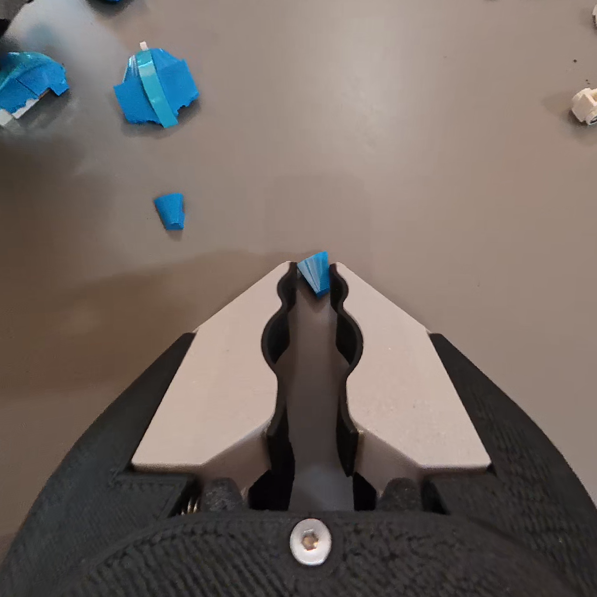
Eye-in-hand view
foreground pick, point column 486, row 98 vs point column 513, row 259: point column 513, row 259
foreground pick, point column 216, row 0 vs point column 440, row 435: point column 440, row 435
foreground pick, point column 456, row 230 vs point column 105, row 470: point column 105, row 470
